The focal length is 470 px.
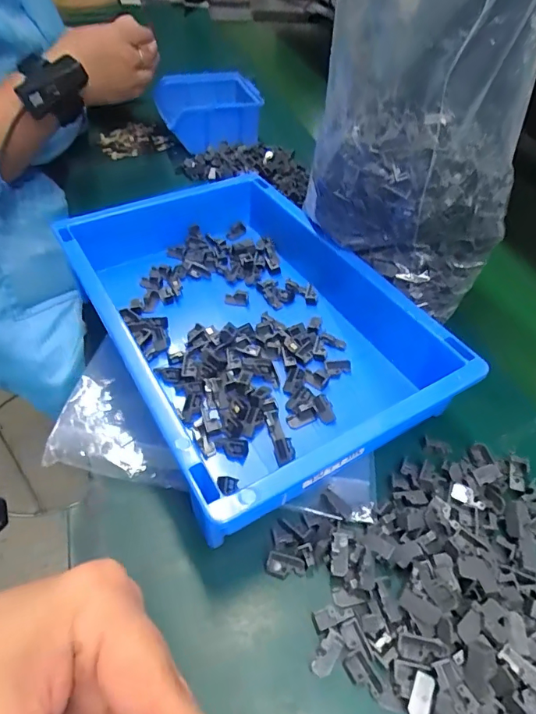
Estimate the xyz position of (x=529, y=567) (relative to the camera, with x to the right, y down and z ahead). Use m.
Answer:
(0.156, 0.125, 0.286)

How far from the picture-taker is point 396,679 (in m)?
0.252

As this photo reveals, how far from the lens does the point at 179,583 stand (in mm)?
300

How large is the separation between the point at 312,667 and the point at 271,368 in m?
0.190

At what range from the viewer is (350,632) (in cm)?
26.4

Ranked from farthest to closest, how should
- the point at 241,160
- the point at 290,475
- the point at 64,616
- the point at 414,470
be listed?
the point at 241,160, the point at 414,470, the point at 290,475, the point at 64,616

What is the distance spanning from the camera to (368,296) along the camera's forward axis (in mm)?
436

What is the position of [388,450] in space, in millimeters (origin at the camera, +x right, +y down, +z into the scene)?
(86, 66, 337)

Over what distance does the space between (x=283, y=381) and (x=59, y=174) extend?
47.2 cm

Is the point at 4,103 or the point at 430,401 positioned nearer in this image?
the point at 430,401

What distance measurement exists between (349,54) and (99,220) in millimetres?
249

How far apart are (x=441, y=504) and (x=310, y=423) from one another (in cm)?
9.9

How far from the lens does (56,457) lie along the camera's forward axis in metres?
0.322

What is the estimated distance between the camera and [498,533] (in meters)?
0.303

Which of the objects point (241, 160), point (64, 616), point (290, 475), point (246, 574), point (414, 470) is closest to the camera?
point (64, 616)

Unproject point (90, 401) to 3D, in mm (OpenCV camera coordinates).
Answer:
(-134, 34, 350)

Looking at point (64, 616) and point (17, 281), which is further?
point (17, 281)

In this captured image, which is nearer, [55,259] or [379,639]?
[379,639]

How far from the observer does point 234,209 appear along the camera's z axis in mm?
468

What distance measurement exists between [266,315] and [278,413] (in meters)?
0.099

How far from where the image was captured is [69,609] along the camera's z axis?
0.466ft

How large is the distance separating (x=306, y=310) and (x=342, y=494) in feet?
0.555

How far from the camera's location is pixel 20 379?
66.3 centimetres
